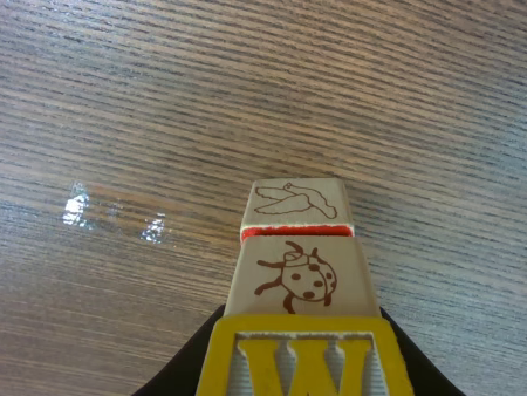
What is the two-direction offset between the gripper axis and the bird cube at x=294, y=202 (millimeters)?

It's 2 mm to the left and 22 mm up.

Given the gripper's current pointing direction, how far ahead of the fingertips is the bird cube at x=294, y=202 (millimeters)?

23 mm ahead.

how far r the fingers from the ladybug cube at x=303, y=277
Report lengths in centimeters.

2.3 cm in a straight line.

